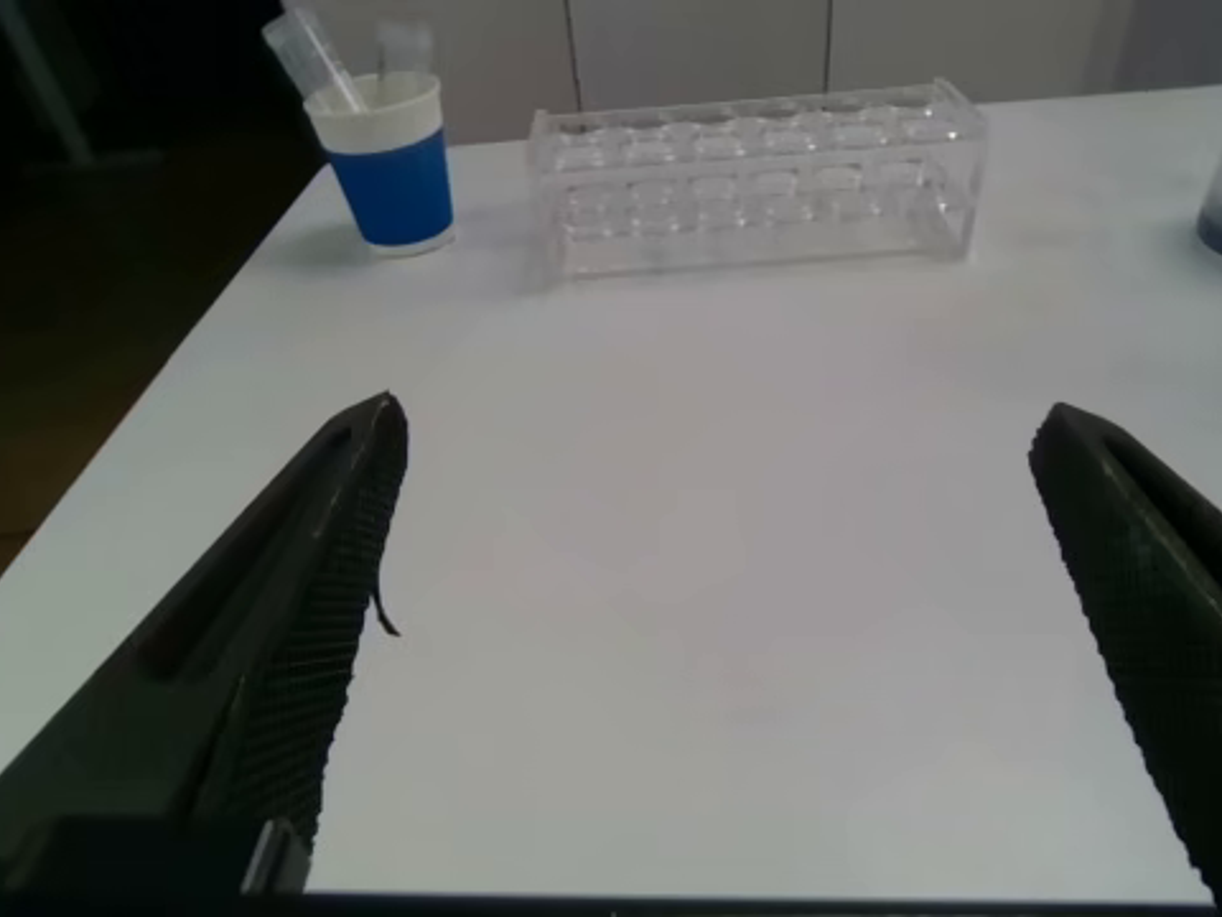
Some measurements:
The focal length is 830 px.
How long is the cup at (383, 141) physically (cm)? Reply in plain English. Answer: Around 10.8 centimetres, longest side.
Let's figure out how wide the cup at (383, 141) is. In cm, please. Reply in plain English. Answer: 6.3 centimetres
